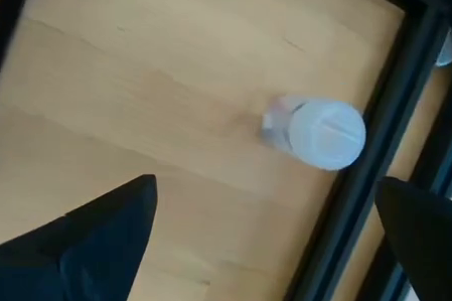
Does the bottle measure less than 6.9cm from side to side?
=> Yes.
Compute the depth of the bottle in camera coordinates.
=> About 14.8cm from the camera.
